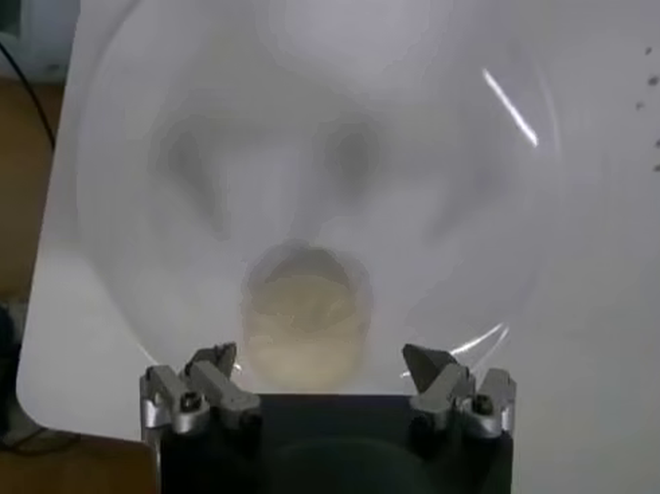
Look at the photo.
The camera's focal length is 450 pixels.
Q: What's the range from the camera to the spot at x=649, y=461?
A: 375 millimetres.
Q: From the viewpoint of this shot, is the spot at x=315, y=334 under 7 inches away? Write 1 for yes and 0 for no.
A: 0
